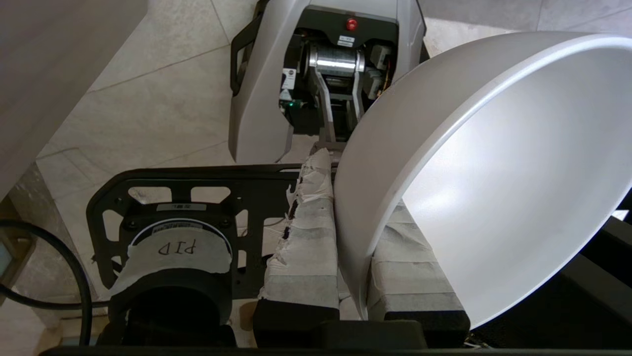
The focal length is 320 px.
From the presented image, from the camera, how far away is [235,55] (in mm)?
859

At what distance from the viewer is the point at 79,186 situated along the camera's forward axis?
126.4cm

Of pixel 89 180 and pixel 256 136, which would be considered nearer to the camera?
pixel 256 136

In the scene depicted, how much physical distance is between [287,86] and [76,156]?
858 millimetres

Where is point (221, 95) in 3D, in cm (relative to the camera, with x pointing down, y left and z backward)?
(-30.6, 33.2, -113.2)

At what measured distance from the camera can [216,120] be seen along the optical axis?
1190mm

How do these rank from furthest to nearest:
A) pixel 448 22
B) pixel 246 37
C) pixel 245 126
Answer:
pixel 448 22
pixel 245 126
pixel 246 37

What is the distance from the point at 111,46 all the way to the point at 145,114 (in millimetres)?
537

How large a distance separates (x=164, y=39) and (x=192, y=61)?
0.099 metres

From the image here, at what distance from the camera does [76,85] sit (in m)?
0.501

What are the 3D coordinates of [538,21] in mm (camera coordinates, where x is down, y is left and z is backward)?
(-590, -813, -1162)

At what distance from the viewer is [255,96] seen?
892 mm

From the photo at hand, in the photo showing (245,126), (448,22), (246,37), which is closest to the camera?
(246,37)

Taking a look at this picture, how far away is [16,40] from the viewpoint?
1.222 ft

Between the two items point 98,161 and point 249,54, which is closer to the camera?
point 249,54

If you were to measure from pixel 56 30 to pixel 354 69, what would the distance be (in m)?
0.659

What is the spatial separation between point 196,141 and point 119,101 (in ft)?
0.919

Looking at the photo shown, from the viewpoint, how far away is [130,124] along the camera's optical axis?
3.746ft

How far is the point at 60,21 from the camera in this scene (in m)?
0.456

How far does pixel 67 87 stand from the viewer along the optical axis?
476 millimetres

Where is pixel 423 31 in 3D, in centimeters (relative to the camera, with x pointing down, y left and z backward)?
(-41.6, -29.7, -88.3)

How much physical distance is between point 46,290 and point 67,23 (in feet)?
5.729
